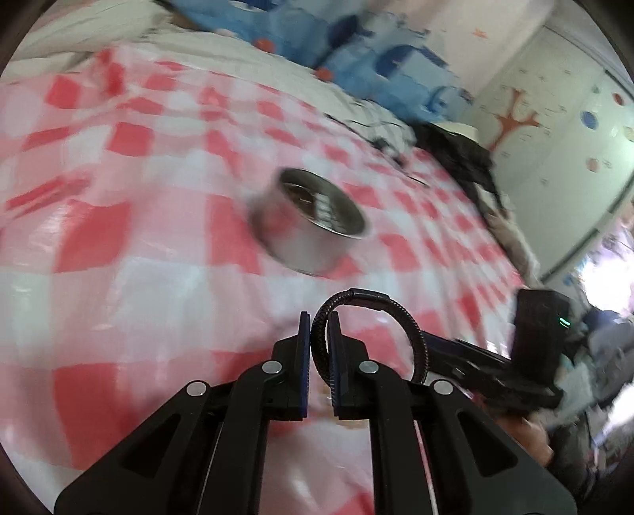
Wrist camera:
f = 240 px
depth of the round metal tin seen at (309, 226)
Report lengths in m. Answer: Roughly 0.179 m from the viewpoint.
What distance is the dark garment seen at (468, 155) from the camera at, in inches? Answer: About 30.0 in.
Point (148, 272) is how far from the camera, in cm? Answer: Approximately 11.2 cm.
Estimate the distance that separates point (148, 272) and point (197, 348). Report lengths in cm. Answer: About 5.0 cm apart.
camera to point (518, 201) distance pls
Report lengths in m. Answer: Roughly 1.136 m from the viewpoint.
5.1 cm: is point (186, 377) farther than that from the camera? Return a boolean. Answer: True
